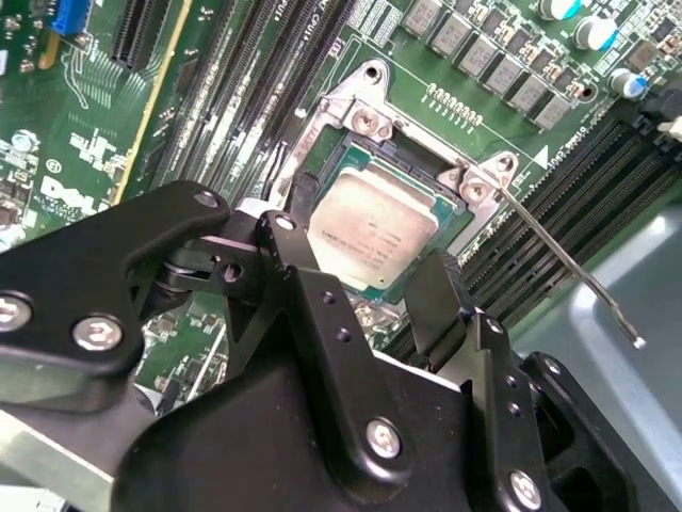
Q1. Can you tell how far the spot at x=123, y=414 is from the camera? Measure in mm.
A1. Looks like 63 millimeters.

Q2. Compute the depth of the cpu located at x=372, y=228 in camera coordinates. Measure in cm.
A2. Depth: 15.5 centimeters.

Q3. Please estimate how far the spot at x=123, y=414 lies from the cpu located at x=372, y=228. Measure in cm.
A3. roughly 10.7 centimeters

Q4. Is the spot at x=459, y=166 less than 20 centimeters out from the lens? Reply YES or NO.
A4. YES

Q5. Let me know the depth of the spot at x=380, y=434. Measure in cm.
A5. It's about 6.4 centimeters away.

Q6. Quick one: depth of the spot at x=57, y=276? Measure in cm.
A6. 6.7 centimeters.

